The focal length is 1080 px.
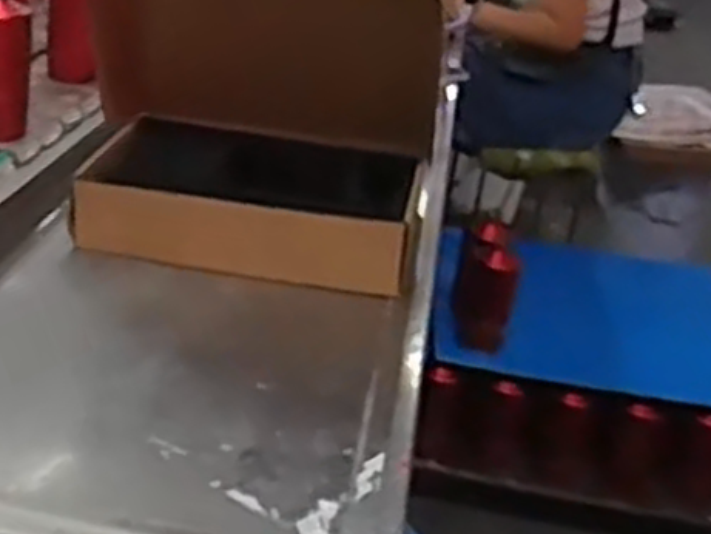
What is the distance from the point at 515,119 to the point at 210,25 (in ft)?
4.43

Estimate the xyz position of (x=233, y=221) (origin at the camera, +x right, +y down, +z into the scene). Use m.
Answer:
(-0.123, -0.046, 1.072)

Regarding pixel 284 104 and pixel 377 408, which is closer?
pixel 377 408

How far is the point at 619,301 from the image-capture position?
2054 millimetres

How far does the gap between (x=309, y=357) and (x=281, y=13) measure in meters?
0.37

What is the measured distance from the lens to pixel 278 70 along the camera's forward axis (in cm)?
117.5

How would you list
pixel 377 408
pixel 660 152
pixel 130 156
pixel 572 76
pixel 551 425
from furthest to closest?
pixel 660 152 > pixel 572 76 > pixel 551 425 > pixel 130 156 > pixel 377 408

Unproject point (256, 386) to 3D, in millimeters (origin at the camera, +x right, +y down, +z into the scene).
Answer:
(-86, 100, 923)

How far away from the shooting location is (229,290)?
106.4cm

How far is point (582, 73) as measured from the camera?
236.8cm

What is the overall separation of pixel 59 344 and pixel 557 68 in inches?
64.25

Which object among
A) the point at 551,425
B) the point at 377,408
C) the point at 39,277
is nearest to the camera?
the point at 377,408

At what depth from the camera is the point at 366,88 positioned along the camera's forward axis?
3.779 ft

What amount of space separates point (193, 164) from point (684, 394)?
3.400 ft

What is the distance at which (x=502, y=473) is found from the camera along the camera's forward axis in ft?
6.20

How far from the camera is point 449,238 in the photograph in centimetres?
202.5

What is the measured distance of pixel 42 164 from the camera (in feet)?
4.10

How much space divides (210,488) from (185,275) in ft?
1.08

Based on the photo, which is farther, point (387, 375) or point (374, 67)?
point (374, 67)

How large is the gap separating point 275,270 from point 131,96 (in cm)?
32.7

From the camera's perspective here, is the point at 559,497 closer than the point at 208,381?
No

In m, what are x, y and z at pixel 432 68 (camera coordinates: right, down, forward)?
(0.076, -0.203, 1.106)

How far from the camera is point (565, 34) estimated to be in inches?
90.87
